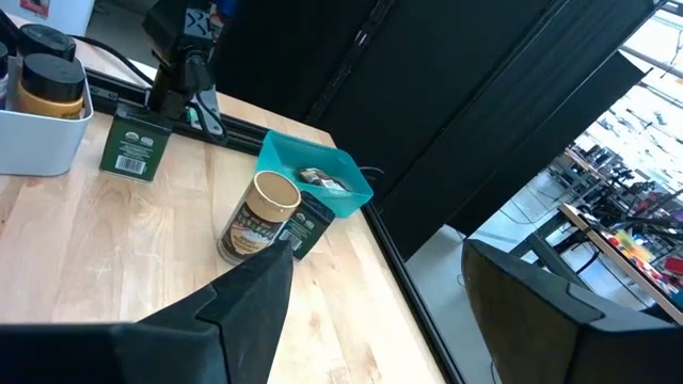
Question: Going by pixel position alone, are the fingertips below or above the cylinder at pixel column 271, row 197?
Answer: below

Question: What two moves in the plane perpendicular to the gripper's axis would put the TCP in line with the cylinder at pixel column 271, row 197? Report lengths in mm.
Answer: 94 mm left, 86 mm down

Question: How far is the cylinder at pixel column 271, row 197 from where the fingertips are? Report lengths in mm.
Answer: 297 mm

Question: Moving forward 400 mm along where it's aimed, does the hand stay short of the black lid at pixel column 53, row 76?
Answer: no

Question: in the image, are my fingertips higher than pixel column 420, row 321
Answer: yes

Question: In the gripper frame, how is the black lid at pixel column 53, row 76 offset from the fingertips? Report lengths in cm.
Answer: 27.1 cm left, 4.7 cm up, 22.6 cm forward

